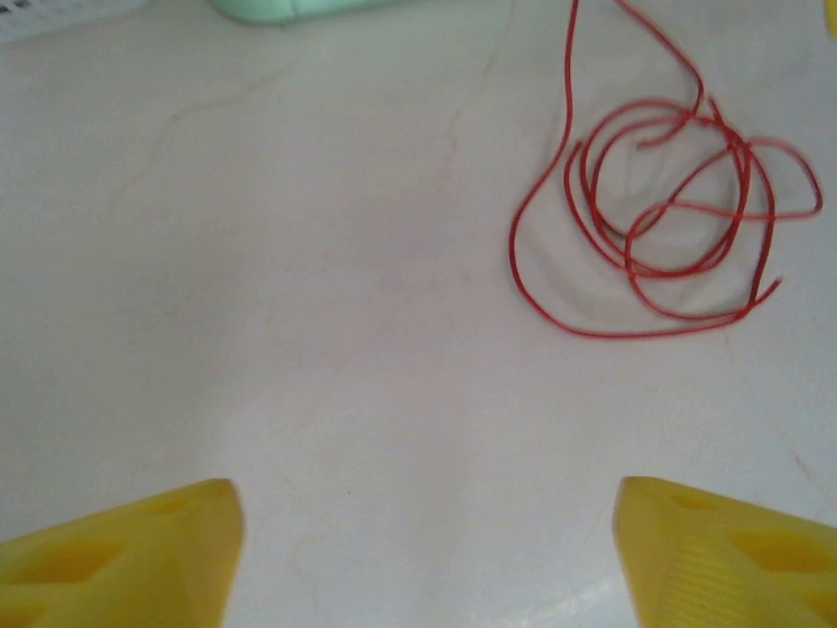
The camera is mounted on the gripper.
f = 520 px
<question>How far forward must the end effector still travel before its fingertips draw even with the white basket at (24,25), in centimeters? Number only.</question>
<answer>23.2</answer>
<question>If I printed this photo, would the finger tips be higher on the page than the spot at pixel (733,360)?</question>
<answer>no</answer>
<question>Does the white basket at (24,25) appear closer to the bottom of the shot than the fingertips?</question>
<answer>no</answer>
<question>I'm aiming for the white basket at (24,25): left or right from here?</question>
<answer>left</answer>
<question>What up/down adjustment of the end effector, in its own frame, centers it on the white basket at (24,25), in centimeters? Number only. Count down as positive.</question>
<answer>-9.2</answer>
